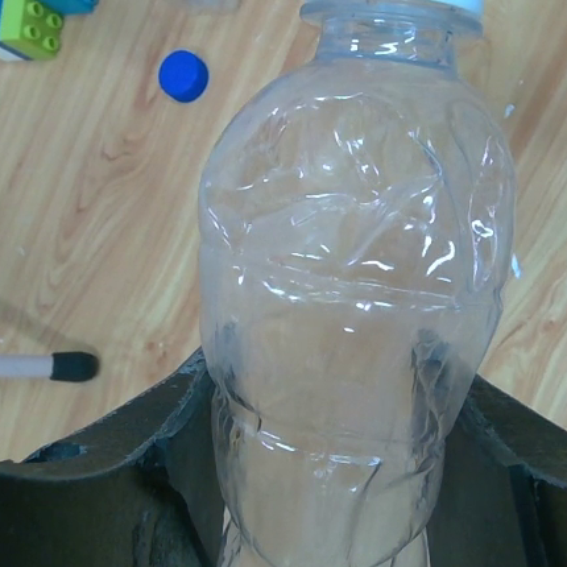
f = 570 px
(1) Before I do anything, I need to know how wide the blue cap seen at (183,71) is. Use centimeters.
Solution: 3.1
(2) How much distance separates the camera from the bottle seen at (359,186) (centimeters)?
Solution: 8.8
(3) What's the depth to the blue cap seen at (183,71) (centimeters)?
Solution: 35.0
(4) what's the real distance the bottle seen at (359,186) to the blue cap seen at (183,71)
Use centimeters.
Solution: 30.0
